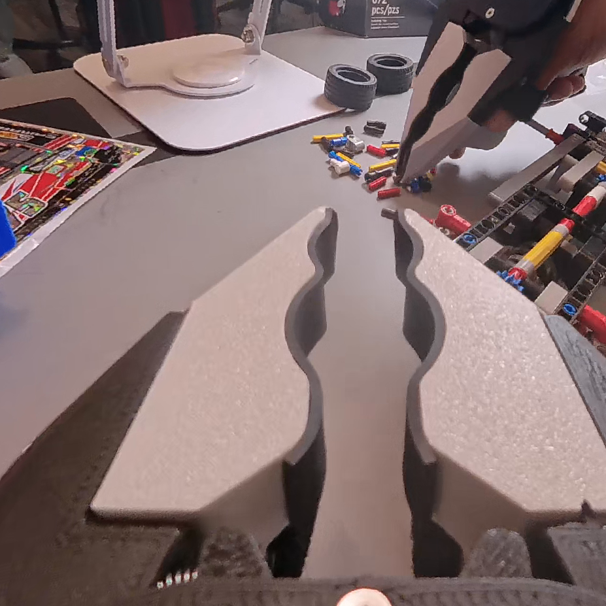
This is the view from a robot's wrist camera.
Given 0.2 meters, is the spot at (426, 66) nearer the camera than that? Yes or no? No.
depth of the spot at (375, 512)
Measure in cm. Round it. Roughly 20 centimeters.
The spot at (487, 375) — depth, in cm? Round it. Roughly 8 centimeters.
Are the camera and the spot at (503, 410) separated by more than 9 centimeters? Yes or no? No.
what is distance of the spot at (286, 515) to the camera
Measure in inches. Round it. Roughly 3 inches.
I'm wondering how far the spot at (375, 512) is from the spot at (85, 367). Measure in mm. Roughly 139 millimeters.
